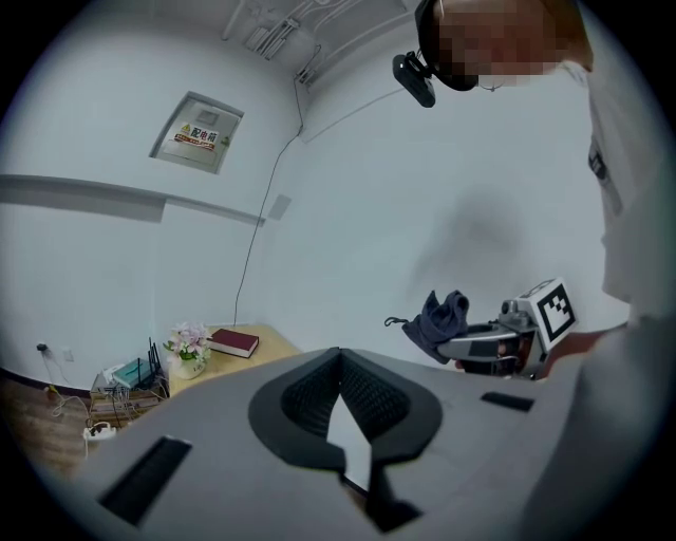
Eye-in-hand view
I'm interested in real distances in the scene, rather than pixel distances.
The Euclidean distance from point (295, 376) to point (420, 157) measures 68 centimeters.
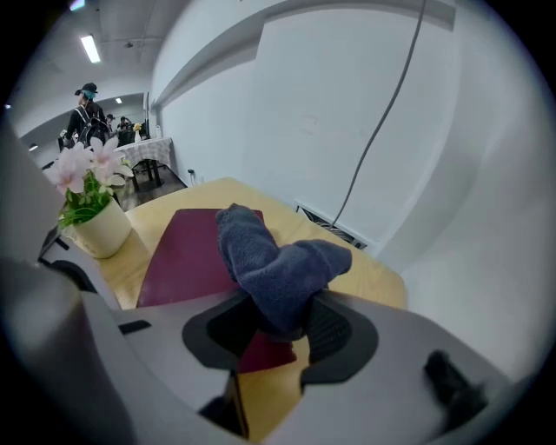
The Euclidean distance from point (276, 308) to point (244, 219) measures 7 centimeters.
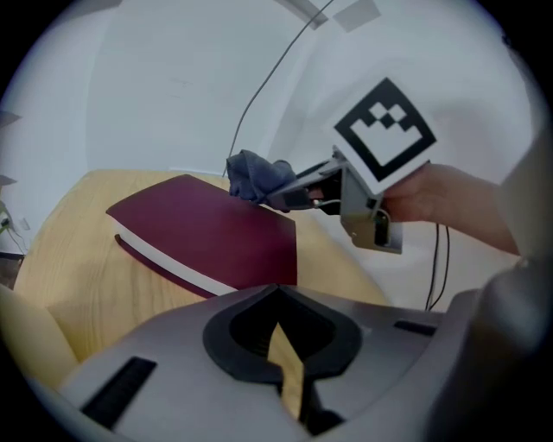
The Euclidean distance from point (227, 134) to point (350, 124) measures 48 centimeters.
